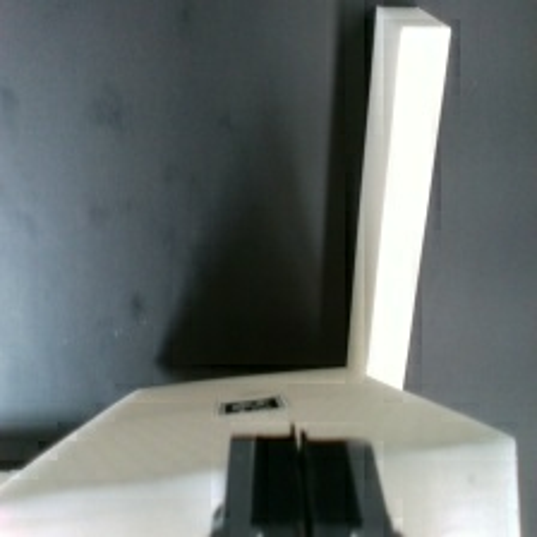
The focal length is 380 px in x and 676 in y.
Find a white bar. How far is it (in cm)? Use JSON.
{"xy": [411, 49], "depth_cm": 15.2}
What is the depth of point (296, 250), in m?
0.204
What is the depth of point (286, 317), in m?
0.216
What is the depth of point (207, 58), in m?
0.174
